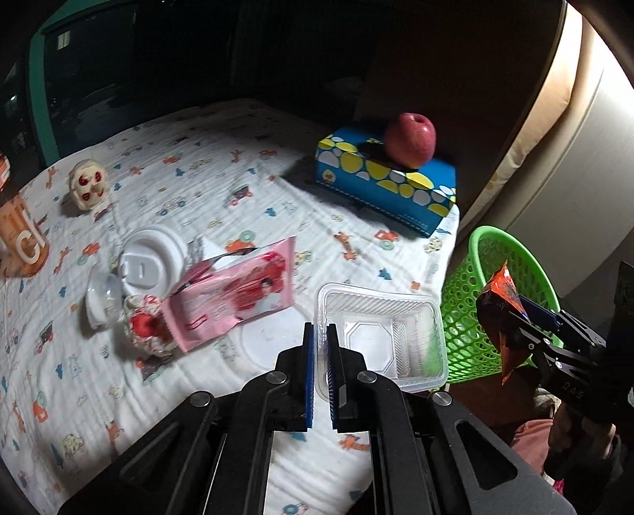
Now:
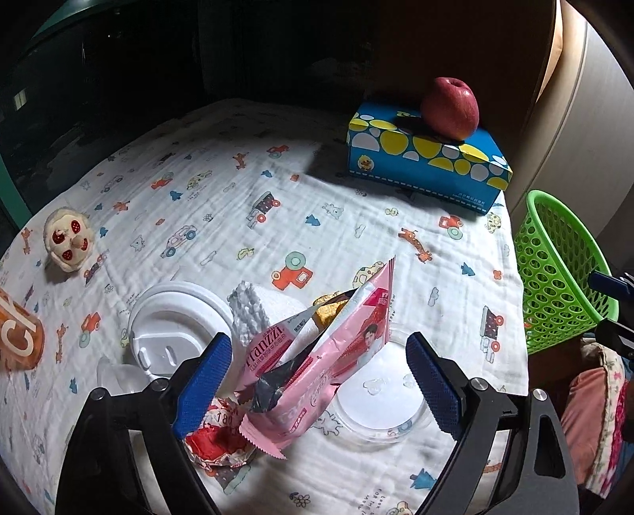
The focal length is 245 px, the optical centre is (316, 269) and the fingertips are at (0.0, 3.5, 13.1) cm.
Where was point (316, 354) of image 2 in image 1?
[216, 274]
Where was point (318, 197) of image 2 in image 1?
[282, 196]
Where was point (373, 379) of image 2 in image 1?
[271, 329]
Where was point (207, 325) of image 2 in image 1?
[170, 255]
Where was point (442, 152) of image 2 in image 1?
[390, 176]
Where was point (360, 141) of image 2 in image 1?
[325, 158]
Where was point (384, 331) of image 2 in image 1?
[283, 292]
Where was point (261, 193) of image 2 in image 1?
[241, 185]
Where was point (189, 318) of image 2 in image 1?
[160, 247]
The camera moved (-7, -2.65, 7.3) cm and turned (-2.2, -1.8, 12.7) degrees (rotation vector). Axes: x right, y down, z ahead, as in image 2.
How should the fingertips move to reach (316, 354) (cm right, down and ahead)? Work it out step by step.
Match in image 1: (216, 274)
Lens distortion: too large to triangulate
Estimated depth ~ 10.9 cm
Right of the camera ~ 0.0 cm
Down from the camera ~ 4.0 cm
Offset = (right, down, depth) - fingertips = (0.0, 4.0, 10.9) - (0.0, 3.5, 13.1) = (0.0, 0.5, -2.2) cm
Between the fingers? yes
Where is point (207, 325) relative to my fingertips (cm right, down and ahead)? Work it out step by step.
Match in image 1: (170, 255)
Lens distortion: large, but it has little effect on this depth
With the camera's turn undone = (170, 255) rotated by (2.2, 1.8, -12.7) degrees = (180, 277)
Parallax in y = 277 - 325 = -48 px
Pixels from centre = 277 - 269 = 8 px
Depth = (focal length * move down - pixels from centre * move ahead) / parallax = (245 * (-2.65) - 8 * 7.3) / (-48) = (-649.25 - 58.4) / (-48) = -707.65 / (-48) = 14.7 cm
Right of the camera ~ -7.2 cm
Down from the camera ~ 3.7 cm
Offset = (right, down, depth) - fingertips = (-7.2, 3.7, 14.7) - (0.0, 3.5, 13.1) = (-7.2, 0.2, 1.6) cm
Between the fingers? no
